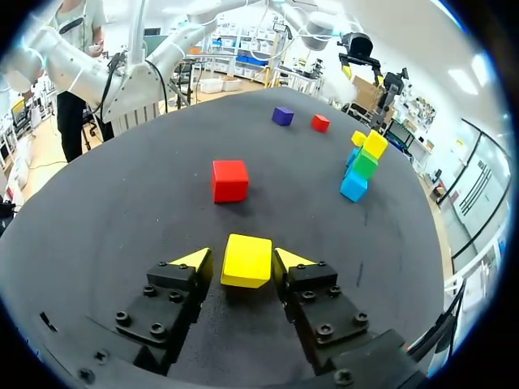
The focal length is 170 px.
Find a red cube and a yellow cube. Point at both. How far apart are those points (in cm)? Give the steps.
Red cube: at (229, 180), depth ≈ 15.1 cm
Yellow cube: at (247, 259), depth ≈ 9.8 cm
Offset in the image plane ≈ 5.3 cm
Depth offset = 15.1 − 9.8 = 5.3 cm
Straight-line distance = √(offset in the image plane² + depth offset²) = √(5.3² + 5.3²) = 7.5 cm
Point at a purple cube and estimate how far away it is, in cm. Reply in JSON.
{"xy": [284, 117], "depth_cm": 31.6}
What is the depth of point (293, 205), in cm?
18.2
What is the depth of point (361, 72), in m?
2.662
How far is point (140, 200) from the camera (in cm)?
14.9
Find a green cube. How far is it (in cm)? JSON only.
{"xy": [365, 165], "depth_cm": 19.6}
